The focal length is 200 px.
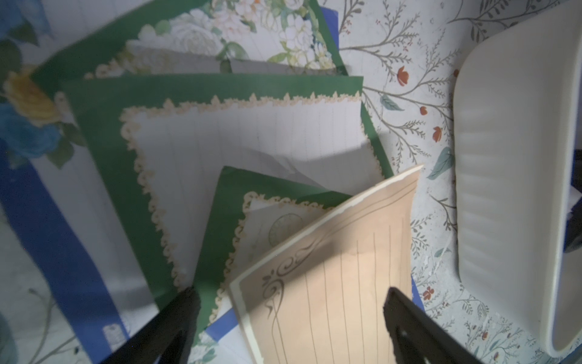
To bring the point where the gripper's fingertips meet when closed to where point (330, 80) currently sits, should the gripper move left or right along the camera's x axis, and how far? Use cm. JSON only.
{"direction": "right", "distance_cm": 2.1}

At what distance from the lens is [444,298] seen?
0.202 m

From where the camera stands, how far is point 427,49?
0.146 meters

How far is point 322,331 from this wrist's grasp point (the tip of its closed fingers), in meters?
0.057

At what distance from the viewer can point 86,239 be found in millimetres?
85

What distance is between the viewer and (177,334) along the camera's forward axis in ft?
0.260

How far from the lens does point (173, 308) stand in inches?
3.09

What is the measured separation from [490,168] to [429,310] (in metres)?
0.136

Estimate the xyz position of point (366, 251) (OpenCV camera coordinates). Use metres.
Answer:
(0.048, 0.042, 0.130)

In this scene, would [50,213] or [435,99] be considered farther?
[435,99]

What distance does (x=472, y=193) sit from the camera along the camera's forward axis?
158 mm

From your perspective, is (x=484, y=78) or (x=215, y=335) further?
(x=484, y=78)

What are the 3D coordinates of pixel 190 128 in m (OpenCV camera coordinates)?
(-0.039, -0.019, 0.079)

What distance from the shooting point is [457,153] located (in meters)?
0.165

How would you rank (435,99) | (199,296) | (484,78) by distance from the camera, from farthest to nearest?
(435,99)
(484,78)
(199,296)

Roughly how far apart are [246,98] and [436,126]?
0.153m

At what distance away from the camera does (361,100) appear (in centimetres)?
12.1

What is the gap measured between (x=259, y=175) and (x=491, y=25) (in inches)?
8.92

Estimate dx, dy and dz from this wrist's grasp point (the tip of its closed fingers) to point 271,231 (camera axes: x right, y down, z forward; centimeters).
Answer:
(-1.0, -2.6, 1.0)

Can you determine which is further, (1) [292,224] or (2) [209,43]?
(1) [292,224]

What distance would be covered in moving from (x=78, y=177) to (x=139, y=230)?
0.030m

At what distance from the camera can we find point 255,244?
103mm

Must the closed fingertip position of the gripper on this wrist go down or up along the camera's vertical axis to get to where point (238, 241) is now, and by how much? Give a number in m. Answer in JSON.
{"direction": "up", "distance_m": 0.023}

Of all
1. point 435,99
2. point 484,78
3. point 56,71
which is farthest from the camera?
point 435,99

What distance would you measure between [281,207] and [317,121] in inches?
1.88

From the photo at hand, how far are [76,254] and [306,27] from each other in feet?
0.464

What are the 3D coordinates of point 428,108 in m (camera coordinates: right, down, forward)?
(0.105, -0.052, 0.155)
